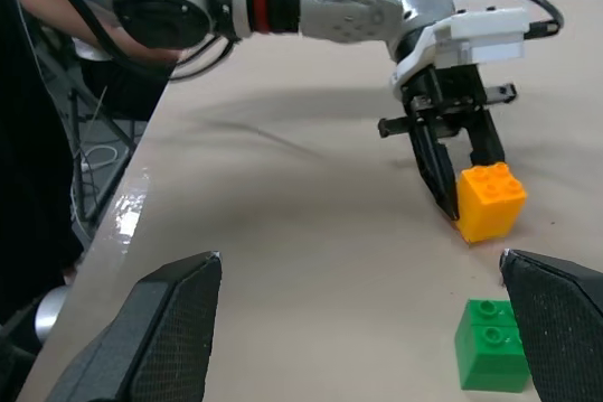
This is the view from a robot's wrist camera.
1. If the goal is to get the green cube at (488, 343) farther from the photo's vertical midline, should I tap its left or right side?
left
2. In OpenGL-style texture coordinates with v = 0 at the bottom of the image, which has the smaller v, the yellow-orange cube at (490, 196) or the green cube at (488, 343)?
the green cube
